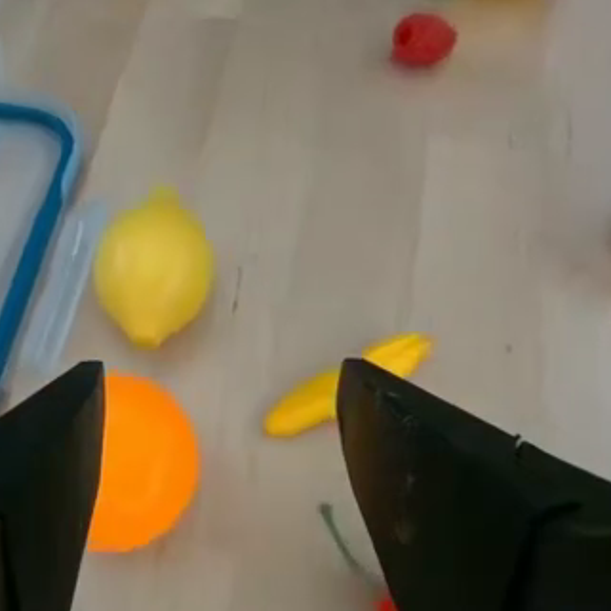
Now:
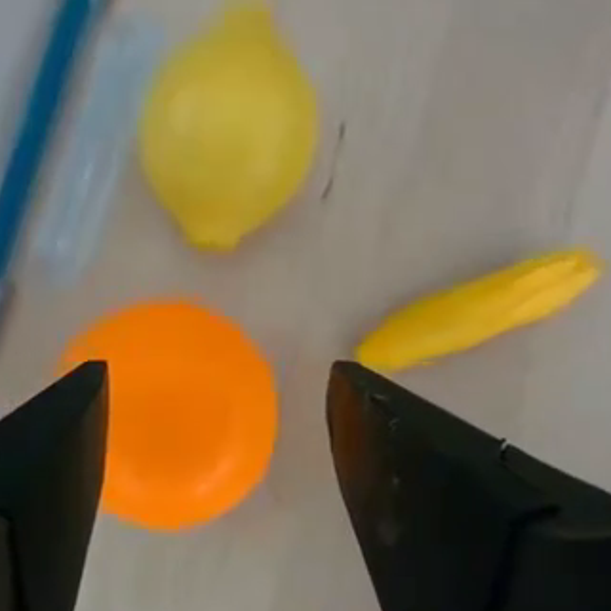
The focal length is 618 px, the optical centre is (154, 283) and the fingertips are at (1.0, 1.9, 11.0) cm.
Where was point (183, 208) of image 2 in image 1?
[123, 317]
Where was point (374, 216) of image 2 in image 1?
[269, 323]
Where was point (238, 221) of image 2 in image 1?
[163, 325]
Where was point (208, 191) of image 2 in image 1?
[137, 301]
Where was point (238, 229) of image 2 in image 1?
[164, 330]
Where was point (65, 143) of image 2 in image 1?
[43, 287]
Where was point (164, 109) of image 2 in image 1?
[110, 256]
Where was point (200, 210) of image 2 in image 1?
[133, 314]
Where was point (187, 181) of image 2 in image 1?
[126, 299]
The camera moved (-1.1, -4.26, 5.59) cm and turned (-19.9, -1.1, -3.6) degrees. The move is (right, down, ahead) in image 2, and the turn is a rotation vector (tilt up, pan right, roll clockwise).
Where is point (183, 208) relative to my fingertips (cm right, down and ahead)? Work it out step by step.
Same point in image 1: (123, 317)
Lens distortion: small
With the camera's turn undone = (123, 317) rotated by (19.9, 1.1, 3.6) degrees = (139, 95)
Parallax in y = 95 - 208 = -113 px
Pixels from centre = 95 - 283 = -188 px
Depth = (focal length * move down - pixels from centre * move ahead) / parallax = (618 * (-4.26) - (-188) * 5.59) / (-113) = (-2632.68 - (-1050.92)) / (-113) = -1581.76 / (-113) = 14.0 cm
Right of the camera = (x - centre x) * depth / focal length = (183 - 154) * 14.0 / 618 = 0.7 cm
Down from the camera = (y - centre y) * depth / focal length = (208 - 283) * 14.0 / 618 = -1.7 cm
Offset = (right, down, depth) - fingertips = (0.7, -1.7, 14.0) - (1.0, 1.9, 11.0) = (-0.3, -3.6, 3.0) cm
Would the fingertips close on that exact spot? no
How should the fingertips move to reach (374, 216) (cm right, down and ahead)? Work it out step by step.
Same point in image 1: (269, 323)
Lens distortion: small
With the camera's turn undone = (269, 323) rotated by (19.9, 1.1, 3.6) degrees = (290, 111)
Parallax in y = 111 - 216 = -105 px
Pixels from centre = 111 - 283 = -172 px
Depth = (focal length * move down - pixels from centre * move ahead) / parallax = (618 * (-4.26) - (-172) * 5.59) / (-105) = (-2632.68 - (-961.48)) / (-105) = -1671.2 / (-105) = 15.9 cm
Right of the camera = (x - centre x) * depth / focal length = (374 - 154) * 15.9 / 618 = 5.7 cm
Down from the camera = (y - centre y) * depth / focal length = (216 - 283) * 15.9 / 618 = -1.7 cm
Offset = (right, down, depth) - fingertips = (5.7, -1.7, 15.9) - (1.0, 1.9, 11.0) = (4.7, -3.6, 4.9) cm
Would the fingertips close on that exact spot? no
